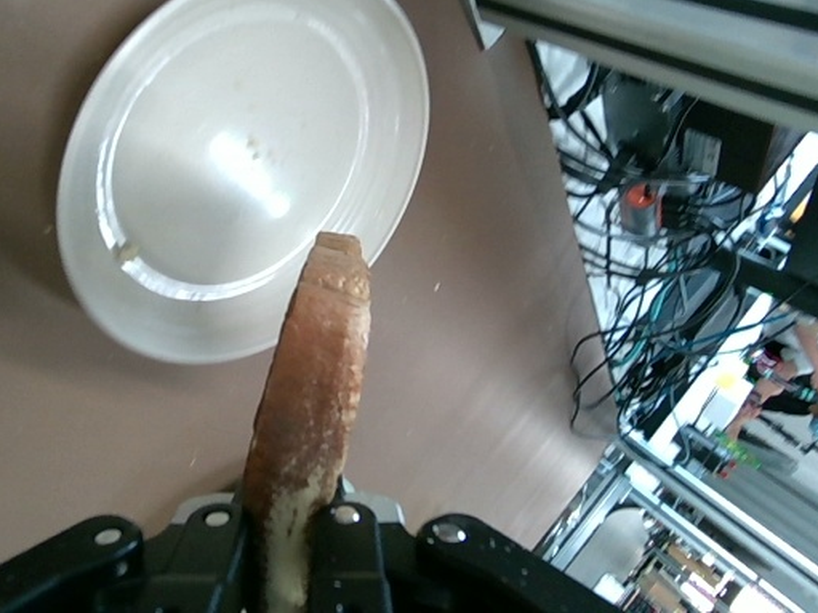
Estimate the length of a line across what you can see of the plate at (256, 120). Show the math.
True size ~ 19.7 cm
Edge pixels: (76, 293), (405, 16)
Size in pixels = sqrt((405 - 76)**2 + (293 - 16)**2) = 430 px
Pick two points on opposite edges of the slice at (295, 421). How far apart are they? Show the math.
True size ~ 1.7 cm
Edge pixels: (258, 412), (349, 434)
Size in pixels = sqrt((349 - 258)**2 + (434 - 412)**2) = 94 px
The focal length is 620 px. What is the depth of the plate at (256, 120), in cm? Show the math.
Depth = focal length * true size / size in pixels = 620 * 19.7 / 430 = 28.4 cm
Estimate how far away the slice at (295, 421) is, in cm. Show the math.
Depth = focal length * true size / size in pixels = 620 * 1.7 / 94 = 11.2 cm
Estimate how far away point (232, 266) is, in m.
0.331
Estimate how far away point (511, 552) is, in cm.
10.4
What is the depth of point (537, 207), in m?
0.544
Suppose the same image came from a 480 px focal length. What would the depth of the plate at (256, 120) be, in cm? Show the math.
Depth = focal length * true size / size in pixels = 480 * 19.7 / 430 = 22.0 cm
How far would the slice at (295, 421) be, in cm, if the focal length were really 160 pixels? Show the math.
Depth = focal length * true size / size in pixels = 160 * 1.7 / 94 = 2.9 cm
